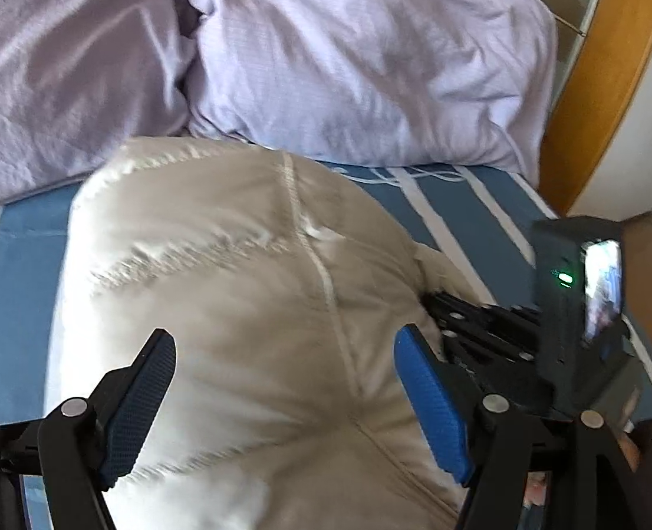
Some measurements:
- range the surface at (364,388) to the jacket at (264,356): 46 mm
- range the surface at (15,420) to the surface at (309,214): 261 mm
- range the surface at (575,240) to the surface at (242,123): 356 mm
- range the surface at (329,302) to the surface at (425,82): 381 mm
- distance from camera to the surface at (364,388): 154 mm
